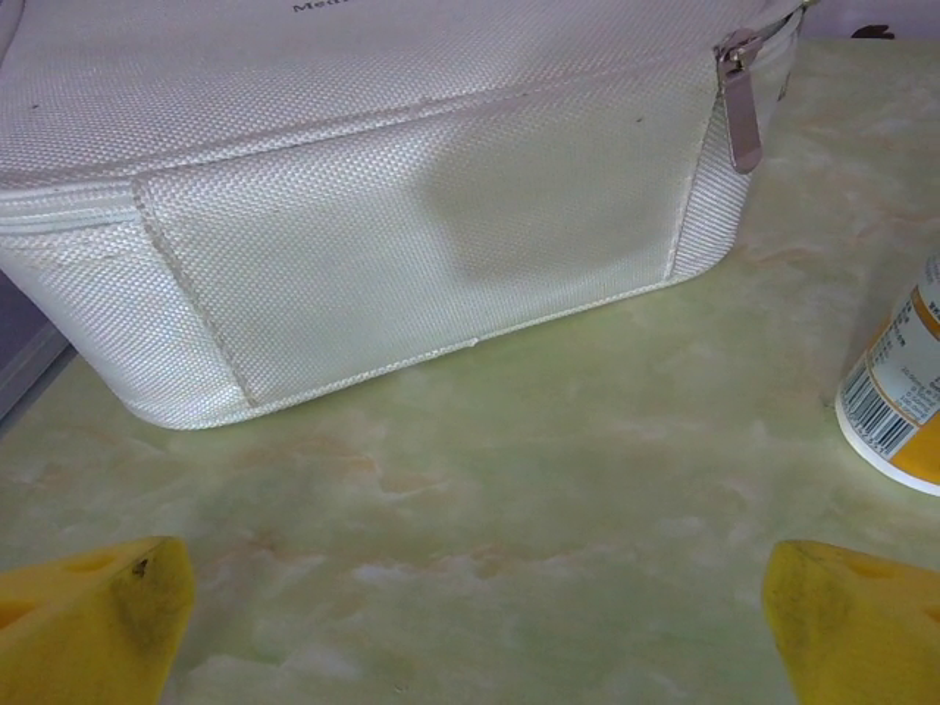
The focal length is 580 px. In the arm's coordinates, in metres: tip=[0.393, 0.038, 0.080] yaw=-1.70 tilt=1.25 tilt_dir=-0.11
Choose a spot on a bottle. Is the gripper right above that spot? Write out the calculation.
Bottle: pixel (889, 395)
Going straight down, the gripper lands at: (491, 652)
Gap right in the picture ~ 0.109 m
Gap up in the picture ~ 0.054 m
Picture right, in the arm's axes = (cos(yaw), sin(yaw)) = (cos(-1.70), sin(-1.70)) = (-0.129, -0.992)
Picture up, in the arm's axes = (-sin(yaw), cos(yaw)) = (0.992, -0.129)
Move = gap right * picture right + gap up * picture up = 0.109 * (-0.129, -0.992) + 0.054 * (0.992, -0.129) = (0.040, -0.115) m
Goal = tip + move = (0.393, 0.038) + (0.040, -0.115) = (0.433, -0.077) m
Distance to move = sqrt(0.040**2 + (-0.115)**2) = 0.122 m
Lined up (within 0.02 m)? 0.122 >= 0.02, so no
